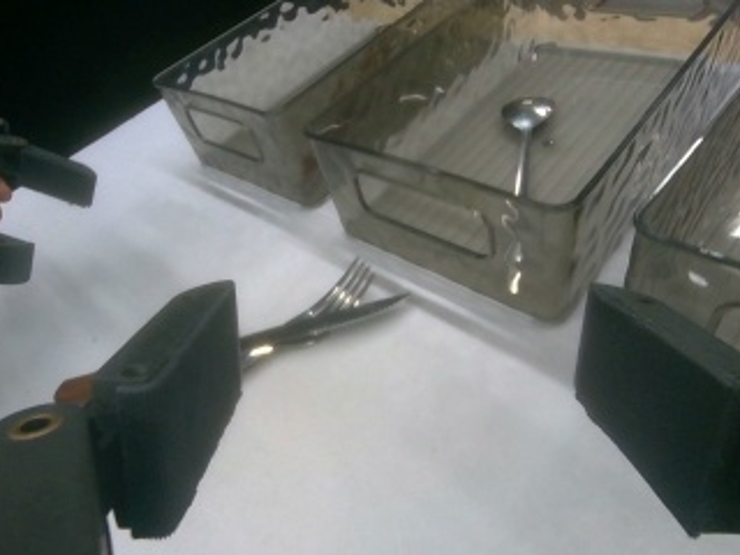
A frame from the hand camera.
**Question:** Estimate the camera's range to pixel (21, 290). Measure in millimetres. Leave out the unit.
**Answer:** 368

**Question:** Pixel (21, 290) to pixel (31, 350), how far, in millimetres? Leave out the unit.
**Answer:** 71

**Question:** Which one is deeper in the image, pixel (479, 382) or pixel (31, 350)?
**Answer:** pixel (31, 350)

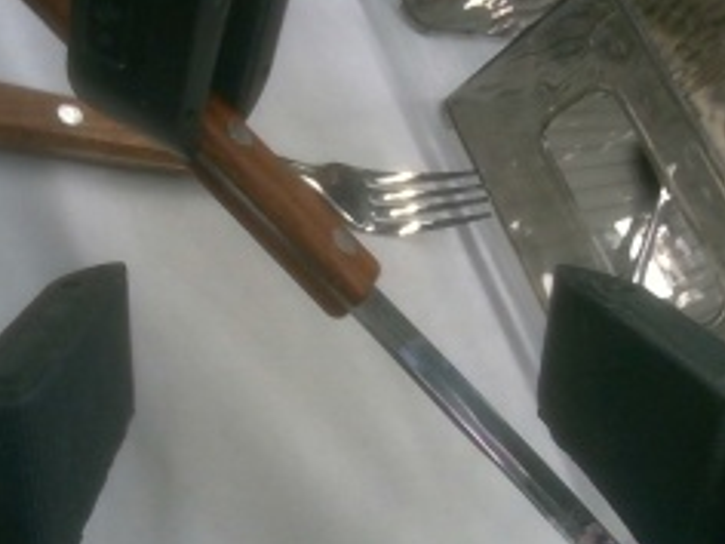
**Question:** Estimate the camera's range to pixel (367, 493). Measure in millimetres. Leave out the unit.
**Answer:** 179

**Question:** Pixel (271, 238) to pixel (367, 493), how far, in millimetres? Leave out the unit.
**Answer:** 90

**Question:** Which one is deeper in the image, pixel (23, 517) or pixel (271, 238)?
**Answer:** pixel (271, 238)

